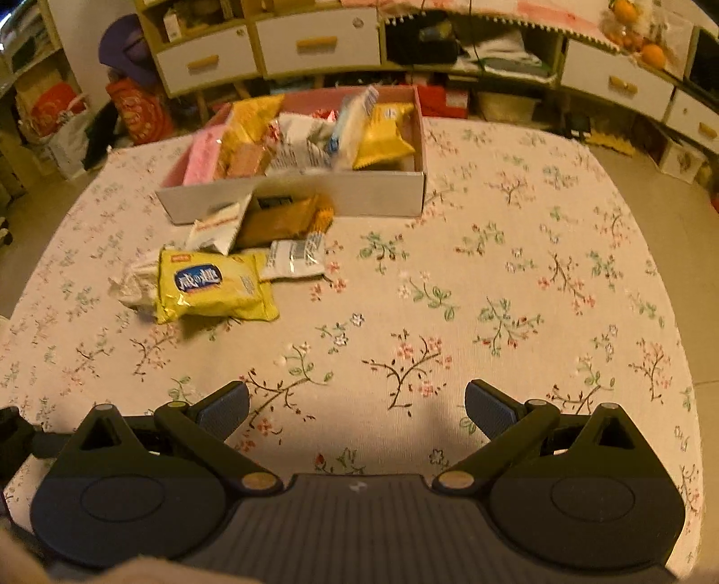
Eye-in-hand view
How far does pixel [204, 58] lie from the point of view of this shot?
Looks like 79.3cm.
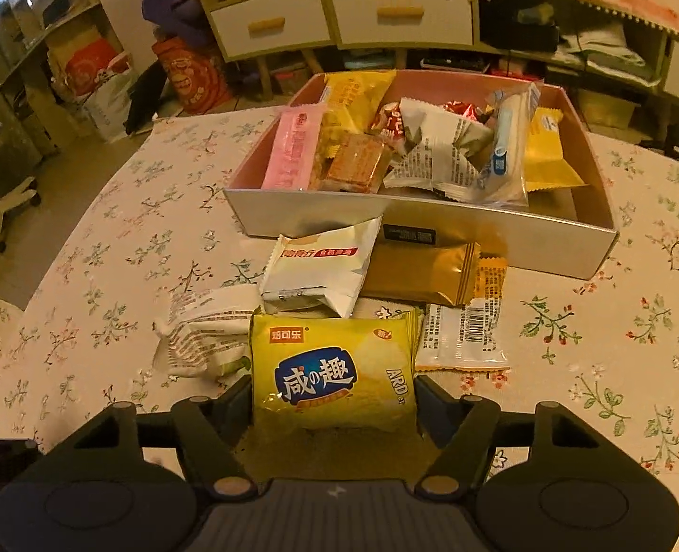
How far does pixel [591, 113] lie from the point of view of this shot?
Looks like 75.4cm.
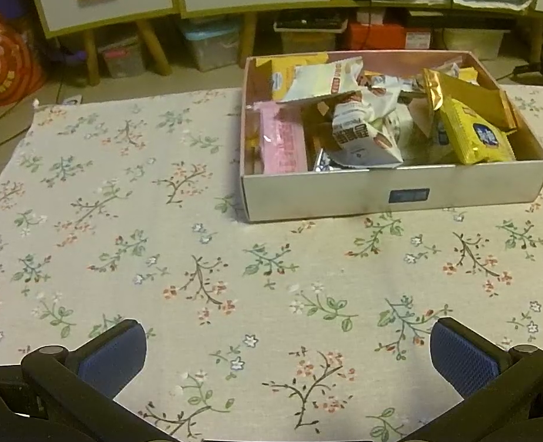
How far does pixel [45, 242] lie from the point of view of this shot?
Looks like 35.1cm.
